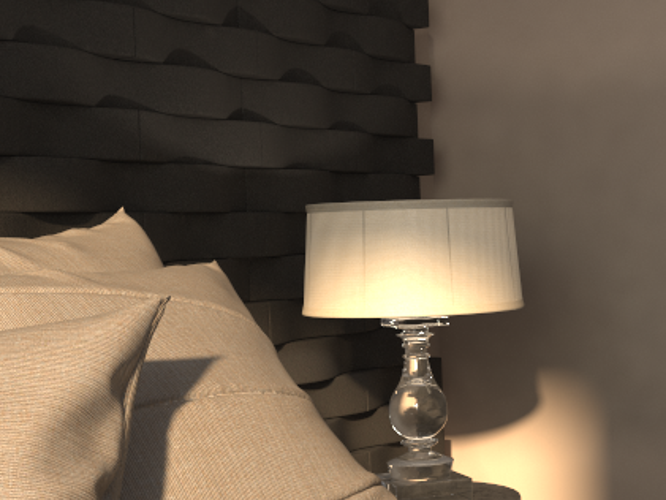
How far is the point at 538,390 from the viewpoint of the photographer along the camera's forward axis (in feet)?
12.6

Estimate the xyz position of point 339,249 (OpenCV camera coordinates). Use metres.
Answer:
(0.01, 0.00, 2.79)

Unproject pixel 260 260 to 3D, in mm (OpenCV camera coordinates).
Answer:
(-158, 24, 3207)

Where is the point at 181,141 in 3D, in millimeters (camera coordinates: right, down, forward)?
(-305, -222, 2980)

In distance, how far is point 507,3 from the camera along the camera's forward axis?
3.87 m

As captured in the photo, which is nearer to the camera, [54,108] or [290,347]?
[54,108]

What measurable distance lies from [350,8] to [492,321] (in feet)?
3.23

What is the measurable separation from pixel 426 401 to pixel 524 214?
43.4 inches

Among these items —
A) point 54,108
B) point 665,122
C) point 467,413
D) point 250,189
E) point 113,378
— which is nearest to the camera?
point 113,378

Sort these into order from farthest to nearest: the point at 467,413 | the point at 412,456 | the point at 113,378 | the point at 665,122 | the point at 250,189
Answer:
1. the point at 467,413
2. the point at 665,122
3. the point at 250,189
4. the point at 412,456
5. the point at 113,378

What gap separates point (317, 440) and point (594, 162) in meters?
2.44

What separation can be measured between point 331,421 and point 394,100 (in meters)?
0.86

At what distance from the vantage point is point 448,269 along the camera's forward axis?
8.96 feet

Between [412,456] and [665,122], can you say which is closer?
[412,456]

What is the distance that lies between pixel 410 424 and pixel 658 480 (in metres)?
1.07

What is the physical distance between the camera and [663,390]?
3643mm

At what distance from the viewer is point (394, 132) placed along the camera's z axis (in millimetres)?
3646

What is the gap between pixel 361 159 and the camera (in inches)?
138

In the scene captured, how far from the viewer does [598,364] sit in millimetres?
3744

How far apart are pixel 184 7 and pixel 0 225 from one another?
68cm

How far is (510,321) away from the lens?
389 centimetres

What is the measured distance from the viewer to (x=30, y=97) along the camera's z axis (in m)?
2.59

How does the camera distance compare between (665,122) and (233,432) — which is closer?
(233,432)
